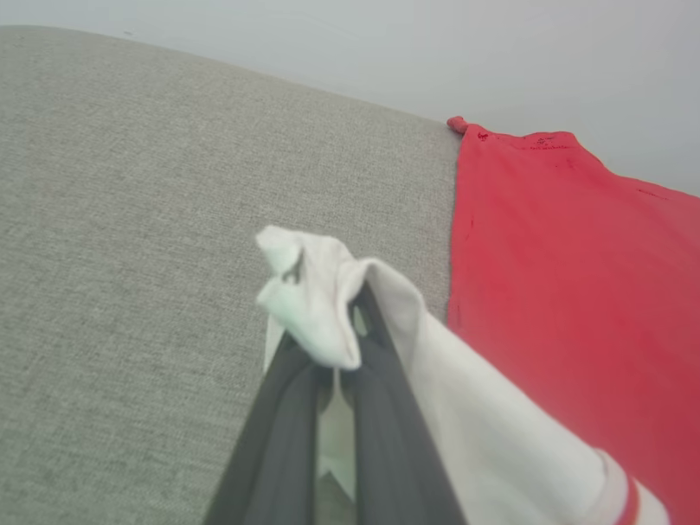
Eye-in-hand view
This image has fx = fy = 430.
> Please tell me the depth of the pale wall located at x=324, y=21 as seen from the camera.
474 mm
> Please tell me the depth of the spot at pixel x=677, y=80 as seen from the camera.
466 mm
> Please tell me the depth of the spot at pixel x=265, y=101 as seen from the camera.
310 mm
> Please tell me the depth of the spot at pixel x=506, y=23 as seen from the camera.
452 mm
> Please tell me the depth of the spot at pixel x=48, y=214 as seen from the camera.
184 mm
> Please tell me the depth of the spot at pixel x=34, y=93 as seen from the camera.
253 mm
